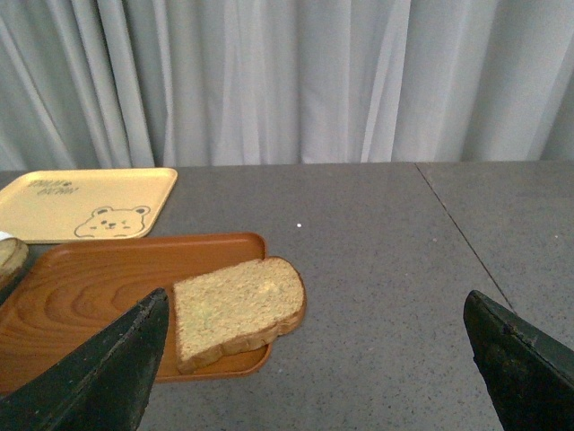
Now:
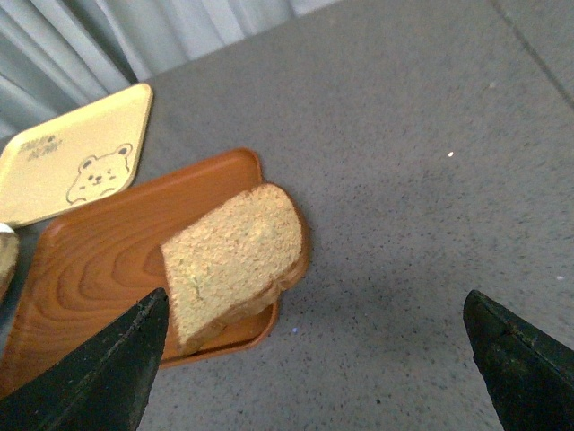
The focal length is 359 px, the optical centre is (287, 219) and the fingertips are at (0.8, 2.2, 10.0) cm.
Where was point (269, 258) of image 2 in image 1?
[275, 307]
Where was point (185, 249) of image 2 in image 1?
[197, 290]
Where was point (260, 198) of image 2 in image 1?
[271, 266]
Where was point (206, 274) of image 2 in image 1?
[216, 310]
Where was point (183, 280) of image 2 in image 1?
[192, 312]
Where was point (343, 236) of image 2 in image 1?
[326, 310]
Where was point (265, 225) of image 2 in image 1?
[273, 284]
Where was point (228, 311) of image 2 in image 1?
[233, 339]
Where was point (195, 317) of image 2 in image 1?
[201, 341]
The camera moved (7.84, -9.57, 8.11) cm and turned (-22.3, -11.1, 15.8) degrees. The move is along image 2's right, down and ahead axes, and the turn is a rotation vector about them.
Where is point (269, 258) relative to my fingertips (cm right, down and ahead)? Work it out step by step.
Same point in image 1: (275, 307)
Lens distortion: small
With the camera's turn undone = (275, 307) rotated by (22.3, 11.1, -15.8) degrees = (350, 157)
Parallax in y = 157 - 258 = -101 px
Pixels from centre = 157 - 219 = -62 px
Depth = (focal length * move down - pixels from centre * move ahead) / parallax = (359 * (-9.57) - (-62) * 8.11) / (-101) = (-3435.63 - (-502.82)) / (-101) = -2932.81 / (-101) = 29.0 cm
Right of the camera = (x - centre x) * depth / focal length = (269 - 287) * 29.0 / 359 = -1.5 cm
Down from the camera = (y - centre y) * depth / focal length = (258 - 219) * 29.0 / 359 = 3.2 cm
From the fingertips = (right, down, depth) - fingertips = (-1.5, 3.2, 29.0) - (0.8, 2.2, 10.0) = (-2.3, 1.0, 19.0) cm
Between the fingers? no
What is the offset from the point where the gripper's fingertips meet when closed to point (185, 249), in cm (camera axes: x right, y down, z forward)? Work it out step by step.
Same point in image 1: (197, 290)
Lens distortion: small
With the camera's turn undone = (197, 290) rotated by (22.3, 11.1, -15.8) degrees = (272, 162)
Parallax in x = 272 - 185 = 87 px
Pixels from centre = 272 - 287 = -15 px
Depth = (focal length * move right - pixels from centre * move ahead) / parallax = (359 * 7.84 - (-15) * 8.11) / 87 = (2814.56 - (-121.65)) / 87 = 2936.21 / 87 = 33.7 cm
Right of the camera = (x - centre x) * depth / focal length = (185 - 287) * 33.7 / 359 = -9.6 cm
Down from the camera = (y - centre y) * depth / focal length = (249 - 219) * 33.7 / 359 = 2.8 cm
From the fingertips = (right, down, depth) - fingertips = (-9.6, 2.8, 33.7) - (0.8, 2.2, 10.0) = (-10.4, 0.6, 23.7) cm
Between the fingers? no
